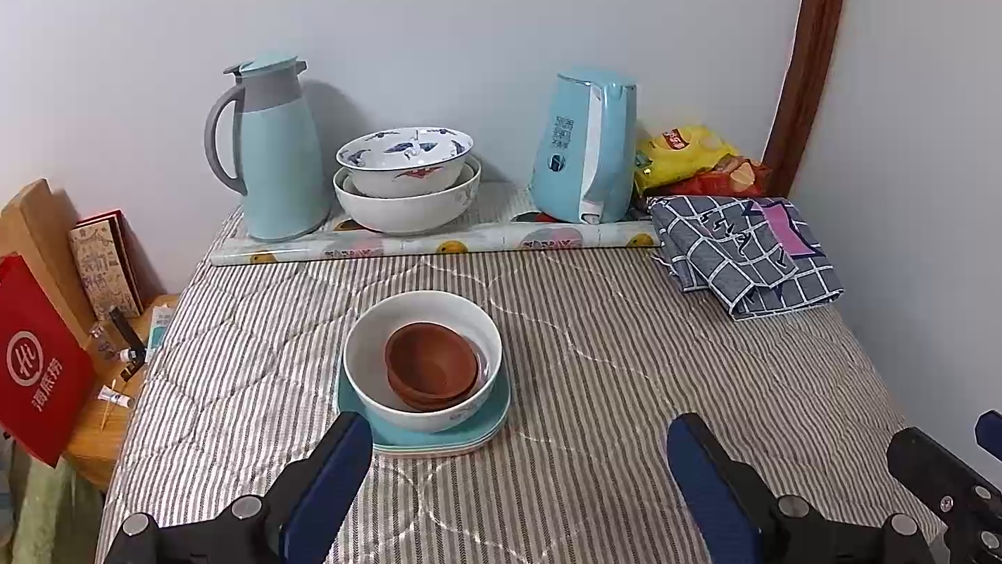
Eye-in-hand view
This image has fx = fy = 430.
For the white bowl located at column 364, row 347, the width is 12.2 cm.
From where the picture was taken, the blue dish located at column 465, row 436 is about 31.6 cm away.
Checking the kettle located at column 587, row 150 against the white bowl located at column 364, row 347, the one with less depth is the white bowl.
